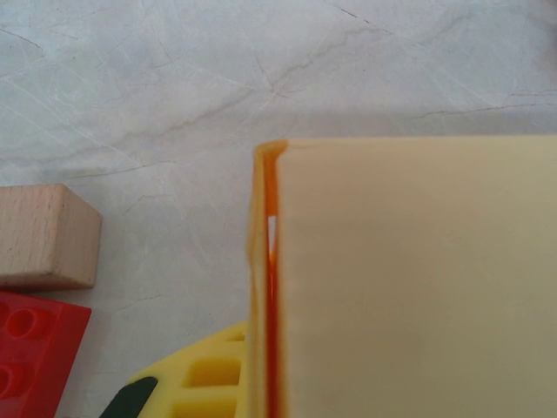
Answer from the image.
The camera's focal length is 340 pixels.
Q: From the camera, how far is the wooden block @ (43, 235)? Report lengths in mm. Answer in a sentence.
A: The range from the camera to the wooden block @ (43, 235) is 104 mm.
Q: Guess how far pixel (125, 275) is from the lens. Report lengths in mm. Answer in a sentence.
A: The camera sees pixel (125, 275) at a depth of 130 mm.
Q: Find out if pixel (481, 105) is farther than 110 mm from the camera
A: yes
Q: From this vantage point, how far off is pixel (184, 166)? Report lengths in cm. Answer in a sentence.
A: The estimated depth of pixel (184, 166) from the camera is 14.8 cm.
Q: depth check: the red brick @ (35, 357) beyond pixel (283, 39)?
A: no
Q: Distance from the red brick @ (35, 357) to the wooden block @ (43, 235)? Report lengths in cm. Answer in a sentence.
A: The actual distance between the wooden block @ (43, 235) and the red brick @ (35, 357) is close to 3.6 cm.
